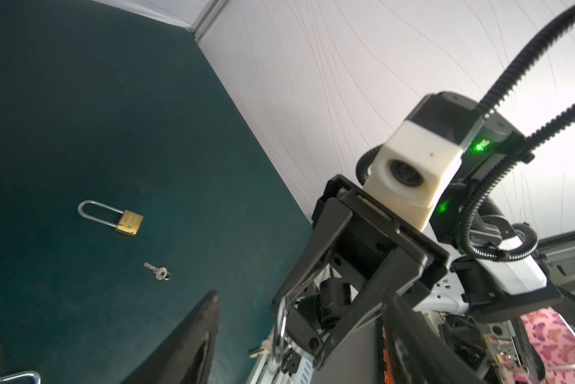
Which side of the gripper, from the camera's view, would an incorrect description put the brass long-shackle padlock on, left or right?
Right

One statement says the brass long-shackle padlock is right of the image centre; another says it is left. Which should be rejected, the second or the first?
The first

